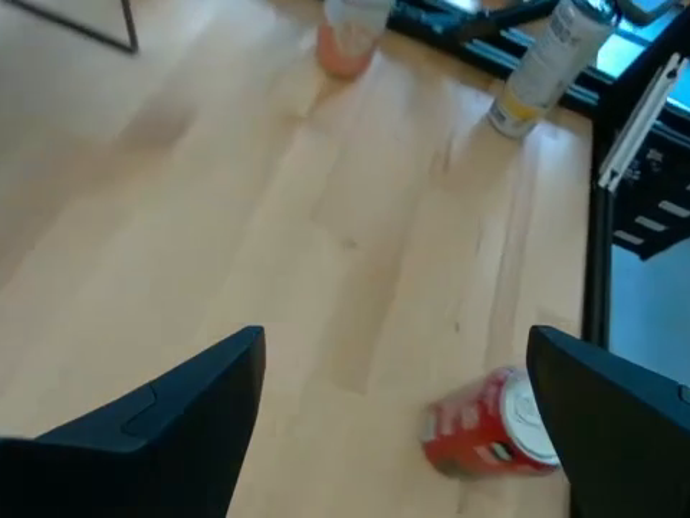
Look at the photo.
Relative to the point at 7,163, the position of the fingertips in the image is lower.
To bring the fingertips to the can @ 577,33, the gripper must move 19.5 centimetres to the right, 10.9 centimetres up and 36.9 centimetres forward.
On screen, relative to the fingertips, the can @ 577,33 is higher.
